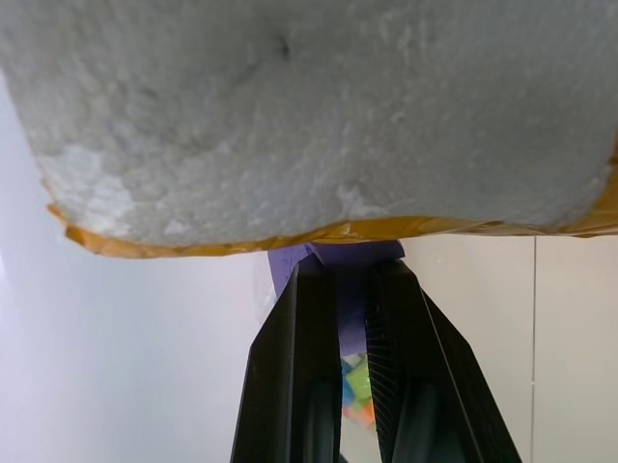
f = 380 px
How far does the camera sit from the point at [249, 379]? I need it in metres. Return JSON. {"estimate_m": 0.061}
Tell me the distance between the camera and the point at [404, 359]. I need it in metres. Return JSON. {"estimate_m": 0.062}
please estimate depth for the point at [499, 220]
I need it in metres. Return JSON. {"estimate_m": 0.061}
If you stretched a string from the point at [397, 370] straight to the point at [397, 193], how long would it be? I need it in metres. Return JSON. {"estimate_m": 0.029}
Give the depth of the point at [390, 425] relative to the camera. I need it in metres. Return JSON. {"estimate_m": 0.069}
So how far away from us is the point at [408, 364] in this picture? I need it in metres. Return JSON. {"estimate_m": 0.062}
